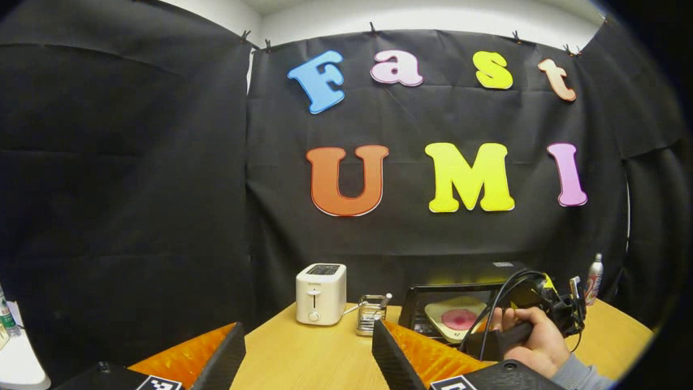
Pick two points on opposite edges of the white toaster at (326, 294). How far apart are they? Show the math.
Actual span ≈ 12.7 cm
Edges: (296, 294), (345, 294)
Span in the image = 345 − 296 = 49 px
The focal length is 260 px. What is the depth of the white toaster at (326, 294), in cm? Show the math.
Distance = focal length × actual span ÷ span in the image = 260 × 12.7 ÷ 49 = 67.4 cm
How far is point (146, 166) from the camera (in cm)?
65.3
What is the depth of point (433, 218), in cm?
86.6
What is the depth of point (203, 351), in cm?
10.2
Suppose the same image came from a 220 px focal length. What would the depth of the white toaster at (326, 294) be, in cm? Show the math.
Distance = focal length × actual span ÷ span in the image = 220 × 12.7 ÷ 49 = 57.0 cm
